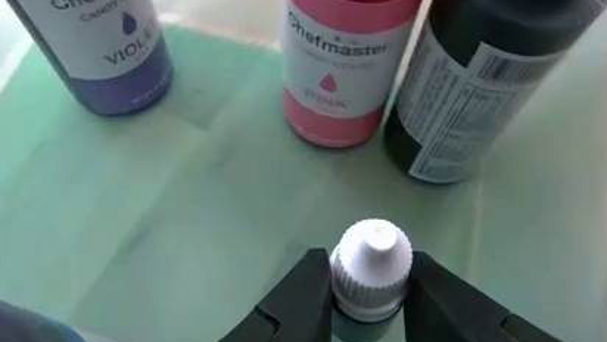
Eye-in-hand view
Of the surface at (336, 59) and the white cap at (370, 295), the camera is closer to the white cap at (370, 295).
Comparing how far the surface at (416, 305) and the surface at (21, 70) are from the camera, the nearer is the surface at (416, 305).
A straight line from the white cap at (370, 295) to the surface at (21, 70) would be fifteen centimetres long.
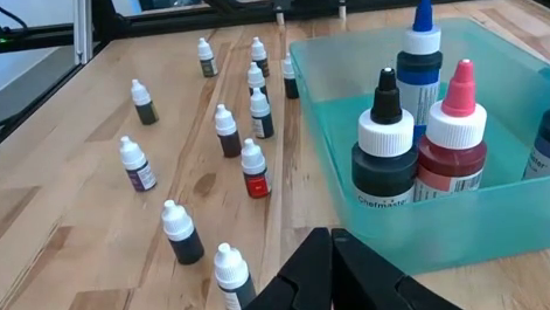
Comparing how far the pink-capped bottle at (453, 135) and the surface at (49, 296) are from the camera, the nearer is the pink-capped bottle at (453, 135).
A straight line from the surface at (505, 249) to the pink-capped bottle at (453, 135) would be nine centimetres long.
